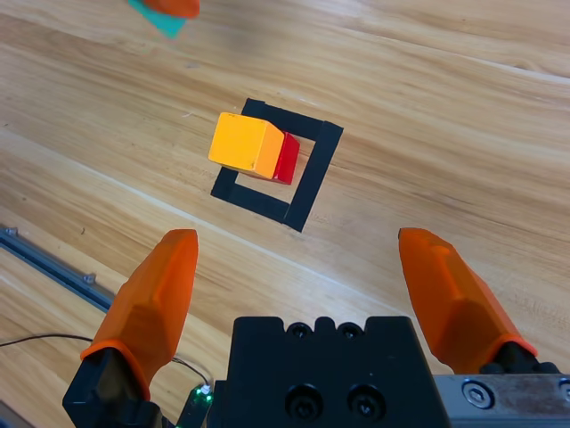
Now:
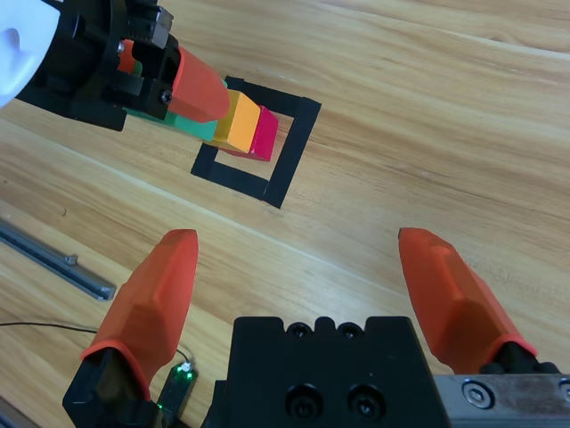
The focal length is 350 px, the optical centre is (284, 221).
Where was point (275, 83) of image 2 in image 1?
[296, 106]
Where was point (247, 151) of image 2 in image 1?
[270, 177]
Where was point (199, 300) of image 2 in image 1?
[218, 321]
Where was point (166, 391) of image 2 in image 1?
[185, 414]
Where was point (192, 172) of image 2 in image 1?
[212, 193]
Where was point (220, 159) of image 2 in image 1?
[240, 181]
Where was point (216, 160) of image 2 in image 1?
[237, 182]
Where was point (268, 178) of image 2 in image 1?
[289, 201]
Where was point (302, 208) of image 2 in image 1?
[324, 232]
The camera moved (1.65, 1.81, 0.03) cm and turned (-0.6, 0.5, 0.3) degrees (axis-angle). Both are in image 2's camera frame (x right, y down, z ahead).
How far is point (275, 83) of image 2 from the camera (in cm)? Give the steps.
Same point in image 1: (296, 106)
Lens distortion: small
Without the rotation = (296, 106) rotated by (0.6, -0.5, -0.3) degrees = (292, 102)
Parallax in y = 102 - 83 = 19 px
Pixels from centre = 102 - 221 = -119 px
Depth = (focal length * move down - pixels from centre * move ahead) / parallax = (350 * 1.81 - (-119) * 0.03) / 19 = (633.5 - (-3.57)) / 19 = 637.07 / 19 = 33.5 cm
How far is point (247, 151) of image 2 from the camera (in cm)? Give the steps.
Same point in image 1: (270, 177)
Lens distortion: small
Without the rotation = (270, 177) rotated by (0.6, -0.5, -0.3) degrees = (267, 173)
Parallax in y = 173 - 151 = 22 px
Pixels from centre = 173 - 221 = -48 px
Depth = (focal length * move down - pixels from centre * move ahead) / parallax = (350 * 1.81 - (-48) * 0.03) / 22 = (633.5 - (-1.44)) / 22 = 634.94 / 22 = 28.9 cm
